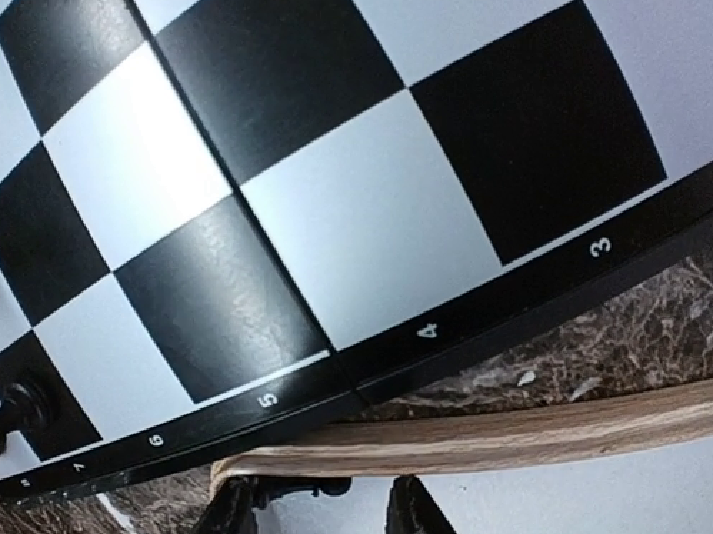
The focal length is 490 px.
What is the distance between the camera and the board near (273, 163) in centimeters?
7.8 centimetres
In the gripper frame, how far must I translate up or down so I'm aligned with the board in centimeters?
up: 6.6 centimetres
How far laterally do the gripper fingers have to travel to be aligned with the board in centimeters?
left: 0.8 centimetres
